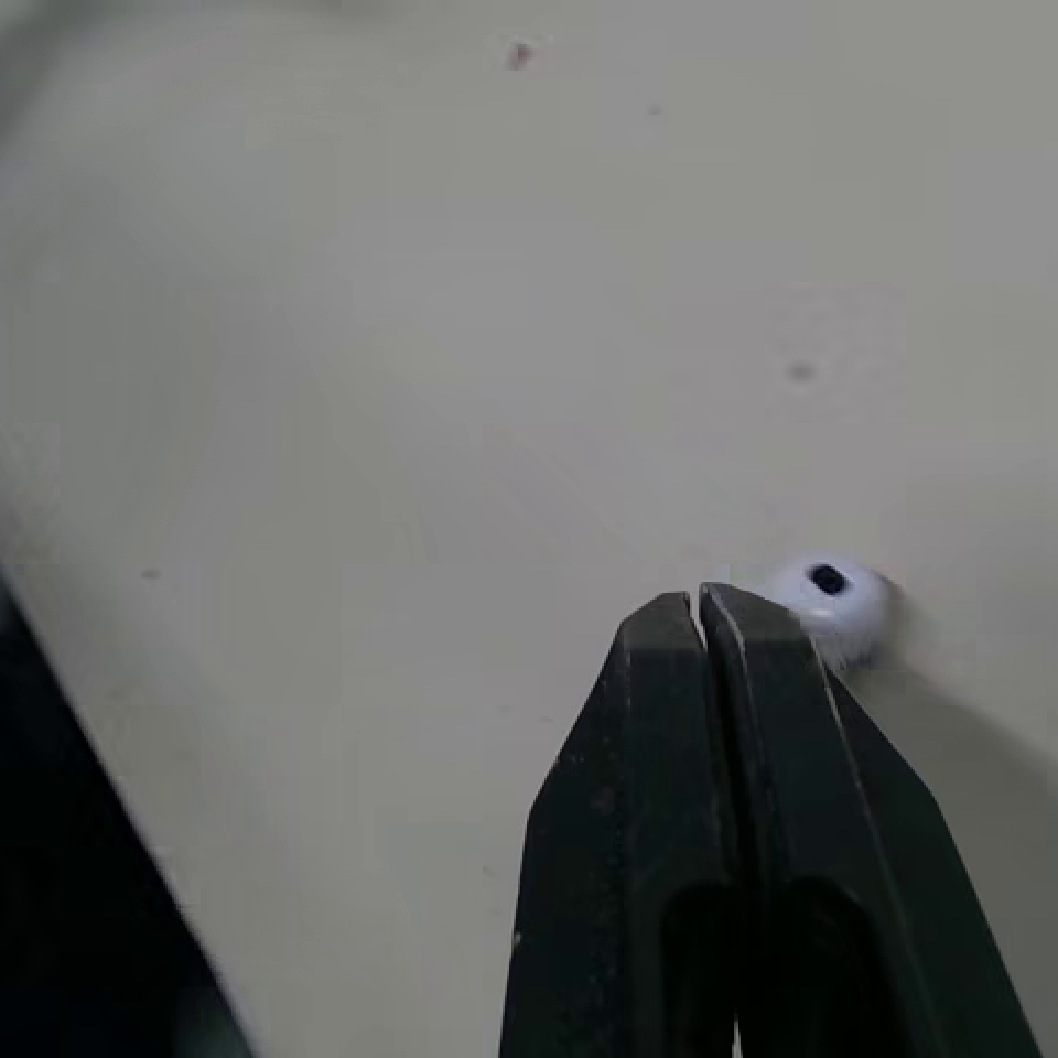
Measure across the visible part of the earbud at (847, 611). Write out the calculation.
Real size: about 1.6 cm
Edge pixels: (798, 558), (882, 648)
Size in pixels = sqrt((882 - 798)^2 + (648 - 558)^2) = 123 px
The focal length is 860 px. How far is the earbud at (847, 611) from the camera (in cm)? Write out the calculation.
Depth = focal length * real size / size in pixels = 860 * 1.6 / 123 = 11.2 cm
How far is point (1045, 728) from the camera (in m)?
0.101
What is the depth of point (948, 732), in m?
0.105
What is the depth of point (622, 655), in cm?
7.8
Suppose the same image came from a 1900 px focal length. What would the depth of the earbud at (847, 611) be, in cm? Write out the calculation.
Depth = focal length * real size / size in pixels = 1900 * 1.6 / 123 = 24.7 cm
